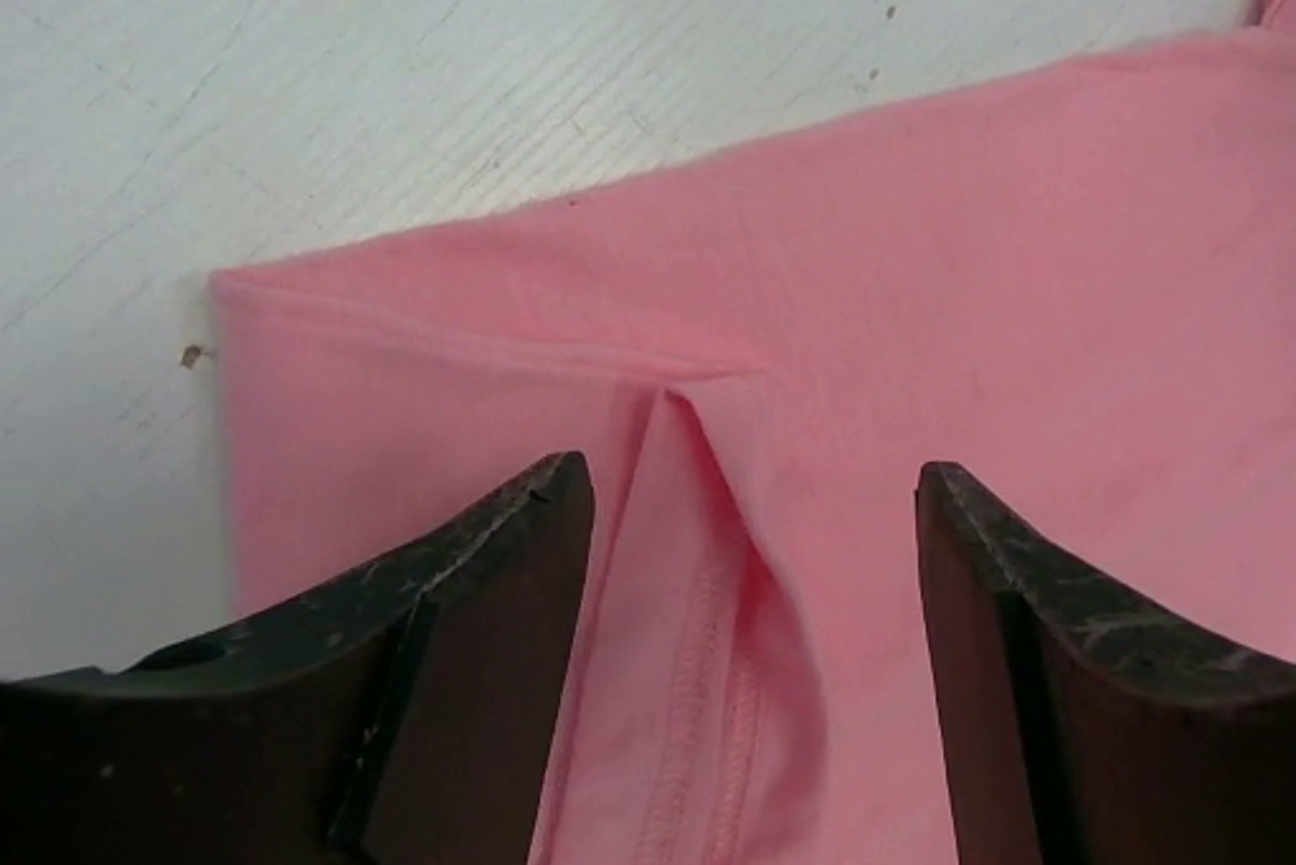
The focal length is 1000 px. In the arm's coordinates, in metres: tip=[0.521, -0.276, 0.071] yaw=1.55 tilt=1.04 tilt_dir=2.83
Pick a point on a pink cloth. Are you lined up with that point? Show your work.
Pink cloth: at (1251, 298)
Going straight down, the gripper lands at: (653, 476)
Gap right in the picture ≈ 0.164 m
Gap up in the picture ≈ 0.046 m
Picture right, in the arm's axes = (cos(yaw), sin(yaw)) = (cos(1.55), sin(1.55)) = (0.021, 1.000)
Picture up, in the arm's axes = (-sin(yaw), cos(yaw)) = (-1.000, 0.021)
Move = gap right × picture right + gap up × picture up = 0.164 × (0.021, 1.000) + 0.046 × (-1.000, 0.021) = (-0.043, 0.165) m
Target = tip + move = (0.521, -0.276) + (-0.043, 0.165) = (0.478, -0.111) m
Length of the move = √((-0.043)² + 0.165²) = 0.171 m
Lined up (within 0.02 m)? 0.171 ≥ 0.02, so no
